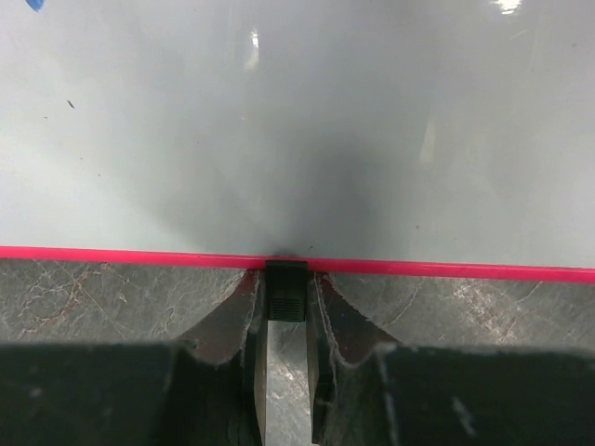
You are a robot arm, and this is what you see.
pixel (563, 190)-pixel (67, 287) closer to camera:
Pixel (563, 190)
further back: pixel (533, 257) or pixel (99, 323):
Pixel (99, 323)
camera range to pixel (259, 101):
10 centimeters
farther from viewpoint pixel (530, 305) vs pixel (282, 158):
Pixel (530, 305)
line length pixel (67, 287) to pixel (259, 101):
13 centimeters
